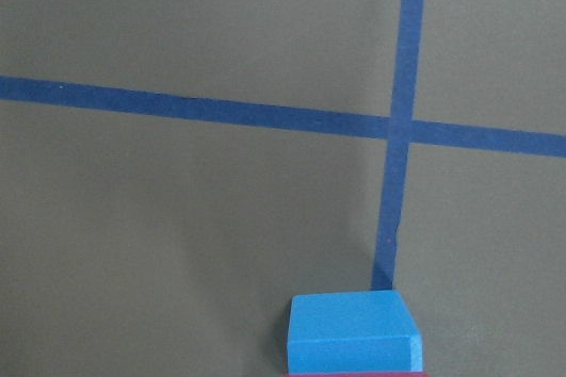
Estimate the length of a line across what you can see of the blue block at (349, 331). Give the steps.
True span ≈ 4.7 cm
Edge pixels: (289, 333), (418, 330)
Apparent span = √((418 - 289)² + (333 - 330)²) = 129 px
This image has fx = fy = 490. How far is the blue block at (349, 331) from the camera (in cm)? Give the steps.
Depth = focal length × true span / apparent span = 490 × 4.7 / 129 = 17.9 cm
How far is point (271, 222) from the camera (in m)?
0.220
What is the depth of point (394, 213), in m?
0.222
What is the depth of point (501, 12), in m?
0.215
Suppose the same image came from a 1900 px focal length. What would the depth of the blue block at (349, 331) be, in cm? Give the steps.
Depth = focal length × true span / apparent span = 1900 × 4.7 / 129 = 69.2 cm
